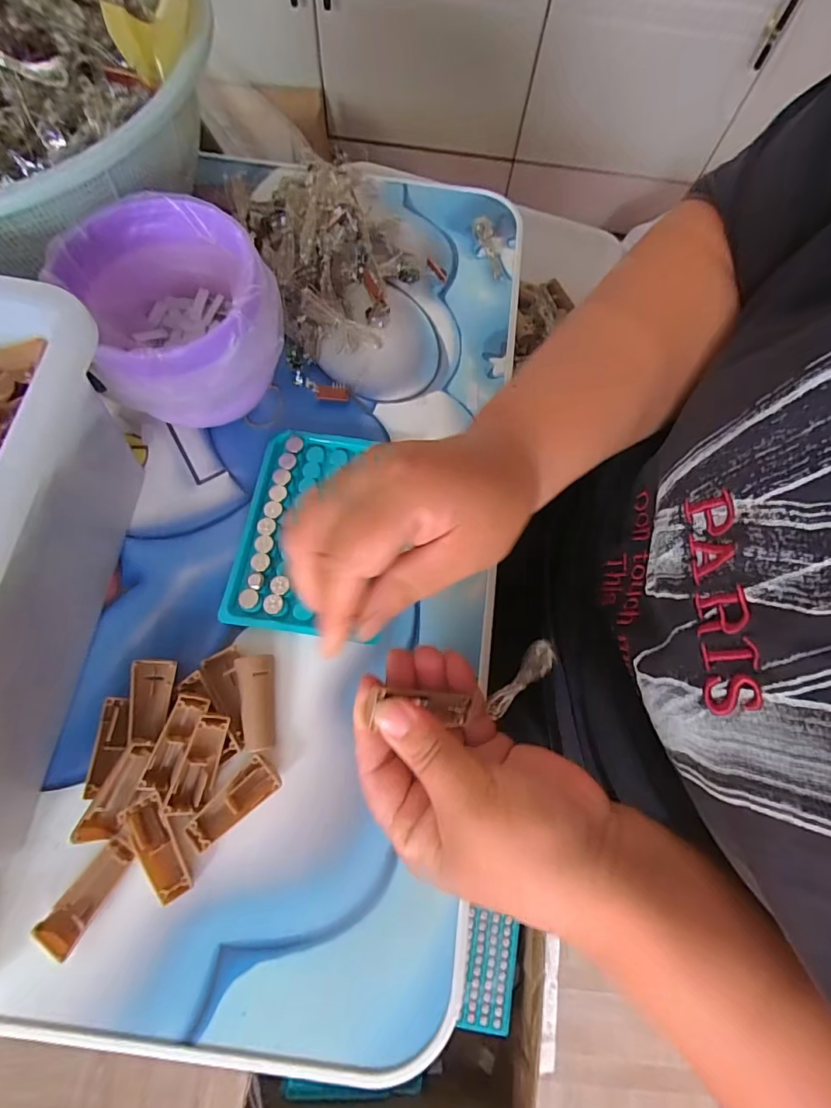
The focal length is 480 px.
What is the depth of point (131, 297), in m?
0.25
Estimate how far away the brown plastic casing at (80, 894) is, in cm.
23.7
